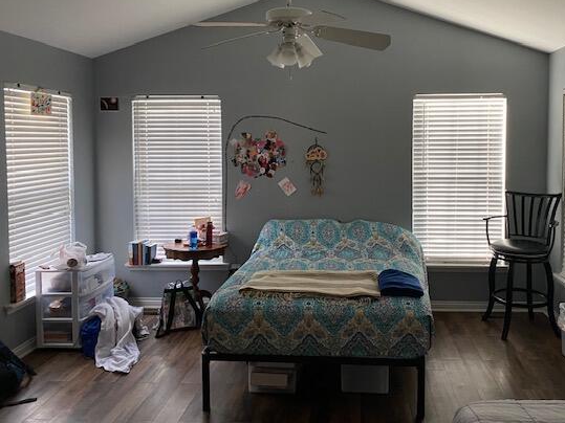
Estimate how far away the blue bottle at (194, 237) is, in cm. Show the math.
Edge pixels: (193, 227), (193, 249)
True span ~ 19.2 cm
Apparent span = 249 - 227 = 22 px
Focal length ~ 530 px
Distance = focal length * true span / apparent span = 530 * 19.2 / 22 = 462.5 cm
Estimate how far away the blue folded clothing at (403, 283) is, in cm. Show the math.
Edge pixels: (377, 282), (421, 284)
True span ~ 27.6 cm
Apparent span = sqrt((421 - 377)**2 + (284 - 282)**2) = 44 px
Distance = focal length * true span / apparent span = 530 * 27.6 / 44 = 332.5 cm
